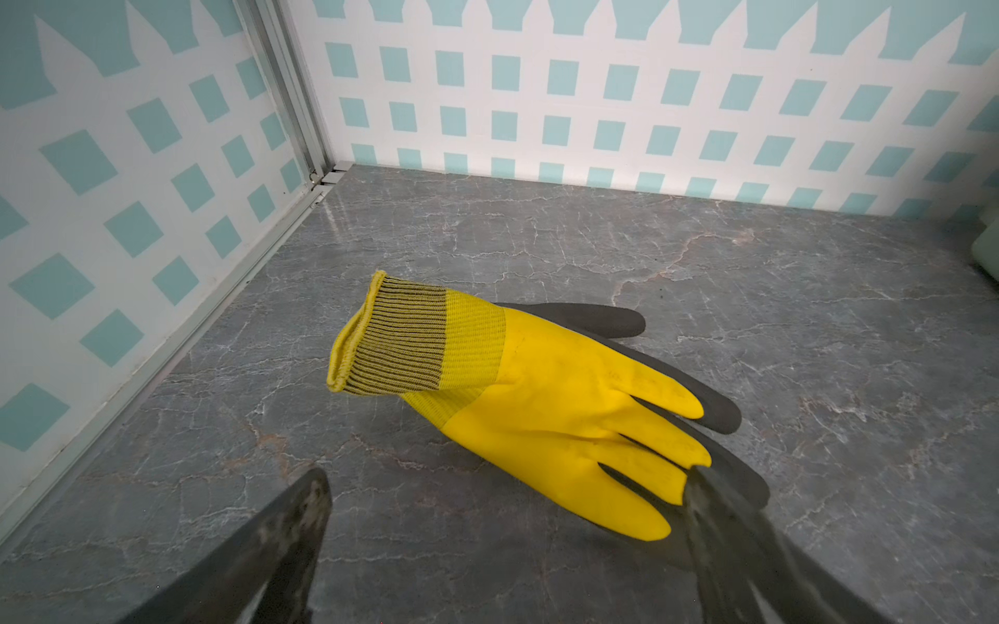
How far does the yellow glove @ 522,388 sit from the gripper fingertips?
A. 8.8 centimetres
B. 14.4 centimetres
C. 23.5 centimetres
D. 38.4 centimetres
A.
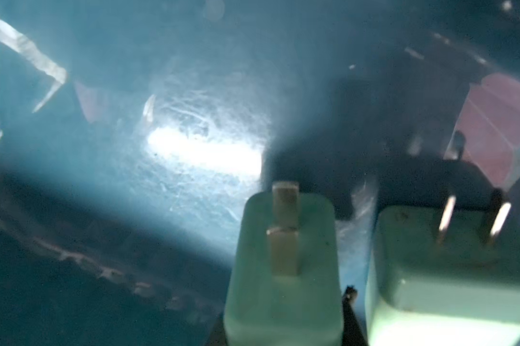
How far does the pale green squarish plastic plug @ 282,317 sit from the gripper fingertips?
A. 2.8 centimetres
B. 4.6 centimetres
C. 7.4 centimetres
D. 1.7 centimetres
A.
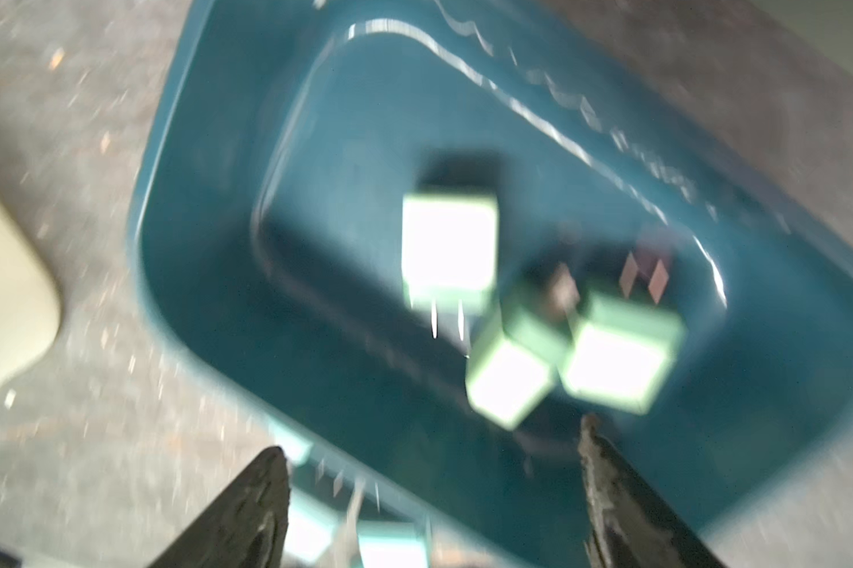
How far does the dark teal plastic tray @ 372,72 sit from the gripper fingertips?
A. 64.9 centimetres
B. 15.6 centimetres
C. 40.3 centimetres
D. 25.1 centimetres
B.
